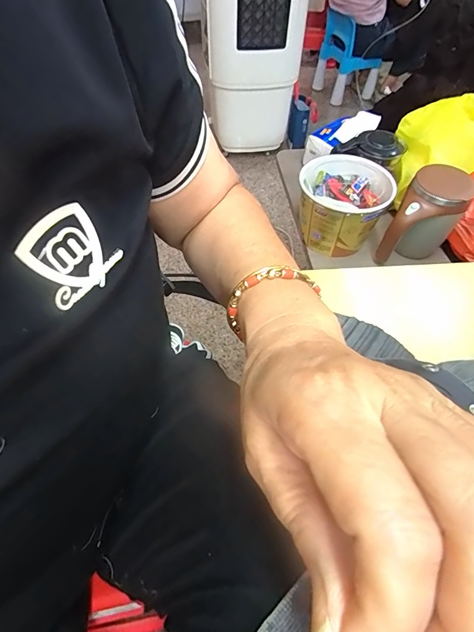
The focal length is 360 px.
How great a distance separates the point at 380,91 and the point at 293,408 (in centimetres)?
230.5

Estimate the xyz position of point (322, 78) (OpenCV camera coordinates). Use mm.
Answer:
(488, -1363, 2014)

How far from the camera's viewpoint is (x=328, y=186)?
585 mm

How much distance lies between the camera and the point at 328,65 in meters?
1.929

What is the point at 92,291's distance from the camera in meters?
0.161

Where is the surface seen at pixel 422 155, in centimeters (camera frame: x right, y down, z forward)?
(31.5, -27.2, 60.2)

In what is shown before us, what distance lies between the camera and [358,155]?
0.606 metres

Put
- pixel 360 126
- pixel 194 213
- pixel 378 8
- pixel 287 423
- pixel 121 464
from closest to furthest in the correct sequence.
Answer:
pixel 287 423
pixel 121 464
pixel 194 213
pixel 360 126
pixel 378 8

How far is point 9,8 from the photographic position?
0.365 ft

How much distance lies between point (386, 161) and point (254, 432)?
2.010 ft

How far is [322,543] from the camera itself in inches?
4.14

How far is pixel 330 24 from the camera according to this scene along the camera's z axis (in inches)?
68.82

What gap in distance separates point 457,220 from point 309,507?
59.7cm

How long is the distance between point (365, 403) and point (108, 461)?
17.3 centimetres

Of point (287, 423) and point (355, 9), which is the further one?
point (355, 9)

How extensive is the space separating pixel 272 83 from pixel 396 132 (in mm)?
911

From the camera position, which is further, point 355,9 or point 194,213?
point 355,9

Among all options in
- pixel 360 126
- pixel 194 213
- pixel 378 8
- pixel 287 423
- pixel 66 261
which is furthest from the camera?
pixel 378 8

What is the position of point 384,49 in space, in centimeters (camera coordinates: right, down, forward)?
(73.7, -133.1, 175.1)

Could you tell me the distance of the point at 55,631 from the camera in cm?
31.4

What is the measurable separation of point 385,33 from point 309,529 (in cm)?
213.0

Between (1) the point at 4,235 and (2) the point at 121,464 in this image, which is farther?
(2) the point at 121,464

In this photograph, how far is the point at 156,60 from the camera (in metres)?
0.165
